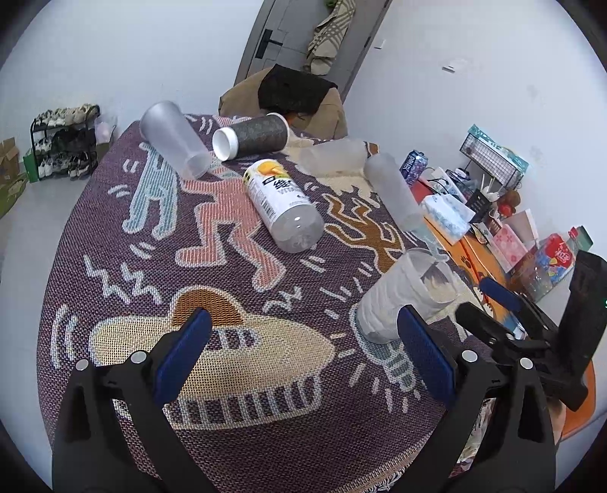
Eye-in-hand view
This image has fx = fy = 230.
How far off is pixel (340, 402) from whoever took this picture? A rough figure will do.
About 0.18 m
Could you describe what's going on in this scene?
A robot gripper reaches over a table covered with a patterned cloth, where several cups and a clear bottle are scattered, most of them lying on their sides. Behind it are a cluttered desk on the right, a shoe rack on the left and a grey door at the back.
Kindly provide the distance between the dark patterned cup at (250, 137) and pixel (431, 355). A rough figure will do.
About 0.41 m
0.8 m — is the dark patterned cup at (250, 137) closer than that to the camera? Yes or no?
Yes
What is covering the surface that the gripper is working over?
A dark purple woven cloth with cartoonish figures
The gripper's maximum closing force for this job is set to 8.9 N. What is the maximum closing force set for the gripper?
8.9 N
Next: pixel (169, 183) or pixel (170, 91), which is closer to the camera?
Pixel (169, 183)
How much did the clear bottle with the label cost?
I can't tell that from the photo.
